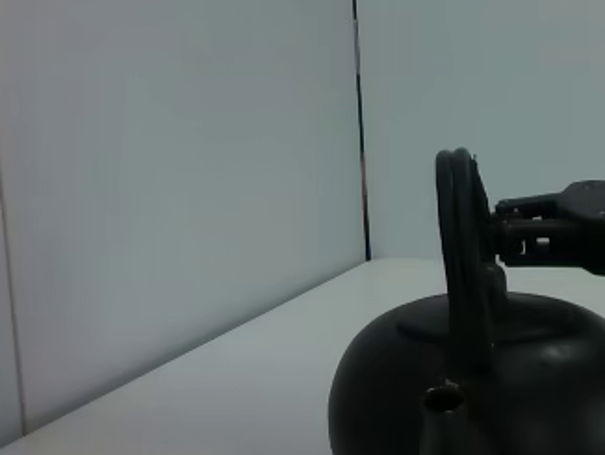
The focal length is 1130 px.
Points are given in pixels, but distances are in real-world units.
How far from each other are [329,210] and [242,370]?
0.240 metres

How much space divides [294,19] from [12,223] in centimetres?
31.5

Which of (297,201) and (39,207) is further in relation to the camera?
(297,201)

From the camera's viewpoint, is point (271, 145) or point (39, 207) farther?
point (271, 145)

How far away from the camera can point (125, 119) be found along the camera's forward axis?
26.93 inches

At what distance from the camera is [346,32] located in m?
0.914

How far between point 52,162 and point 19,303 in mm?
81

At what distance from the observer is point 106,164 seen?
67.4 centimetres

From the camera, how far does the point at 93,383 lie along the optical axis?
0.678 metres

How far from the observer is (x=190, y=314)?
0.756 metres

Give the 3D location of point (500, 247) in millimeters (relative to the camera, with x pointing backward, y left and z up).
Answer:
(-458, -80, -8)

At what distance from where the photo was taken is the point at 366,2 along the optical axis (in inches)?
36.13

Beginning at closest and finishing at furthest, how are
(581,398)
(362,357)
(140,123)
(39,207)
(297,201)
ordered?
(581,398), (362,357), (39,207), (140,123), (297,201)

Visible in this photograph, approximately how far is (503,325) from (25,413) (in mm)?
305

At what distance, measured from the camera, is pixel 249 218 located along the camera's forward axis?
2.650ft

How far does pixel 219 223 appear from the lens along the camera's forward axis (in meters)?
0.779

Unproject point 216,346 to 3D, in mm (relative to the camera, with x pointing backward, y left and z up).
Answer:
(-751, 57, -78)

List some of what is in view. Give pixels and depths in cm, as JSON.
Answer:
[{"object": "handle", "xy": [459, 259], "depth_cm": 43.7}]
